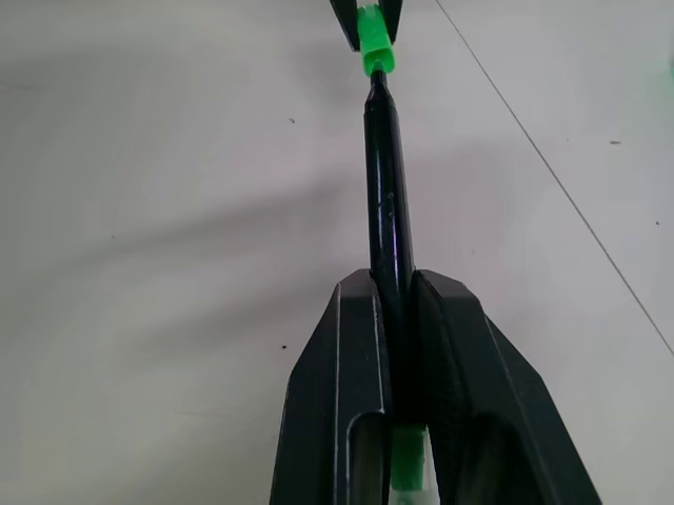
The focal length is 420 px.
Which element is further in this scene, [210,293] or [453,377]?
[210,293]

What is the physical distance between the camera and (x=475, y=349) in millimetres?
64

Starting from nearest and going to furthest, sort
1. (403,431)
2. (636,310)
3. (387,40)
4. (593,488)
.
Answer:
(593,488), (403,431), (387,40), (636,310)

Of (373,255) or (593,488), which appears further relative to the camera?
(373,255)

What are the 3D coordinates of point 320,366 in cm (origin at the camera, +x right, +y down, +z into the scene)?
(-0.2, 1.8, 6.5)

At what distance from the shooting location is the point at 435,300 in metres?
0.07

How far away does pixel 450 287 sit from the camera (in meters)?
0.08

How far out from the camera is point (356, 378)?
0.06m

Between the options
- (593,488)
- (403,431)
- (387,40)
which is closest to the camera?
(593,488)

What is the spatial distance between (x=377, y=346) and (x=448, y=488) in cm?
2.6

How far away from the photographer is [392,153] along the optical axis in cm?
10.4

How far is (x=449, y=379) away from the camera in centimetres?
6.4

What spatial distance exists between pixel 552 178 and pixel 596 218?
31mm

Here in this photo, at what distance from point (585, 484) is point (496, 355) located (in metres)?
0.02

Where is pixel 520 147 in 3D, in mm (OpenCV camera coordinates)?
(106, -59, 232)

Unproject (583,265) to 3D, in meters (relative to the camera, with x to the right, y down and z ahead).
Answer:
(0.126, 0.007, 0.206)

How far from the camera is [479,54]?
256 mm

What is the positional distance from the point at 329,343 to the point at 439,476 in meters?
0.03

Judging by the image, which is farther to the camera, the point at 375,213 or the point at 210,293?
the point at 210,293

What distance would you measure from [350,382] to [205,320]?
0.12 meters

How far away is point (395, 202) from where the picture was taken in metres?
0.10

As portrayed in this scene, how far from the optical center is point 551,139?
24.1 cm

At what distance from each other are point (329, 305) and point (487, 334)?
1.07 inches
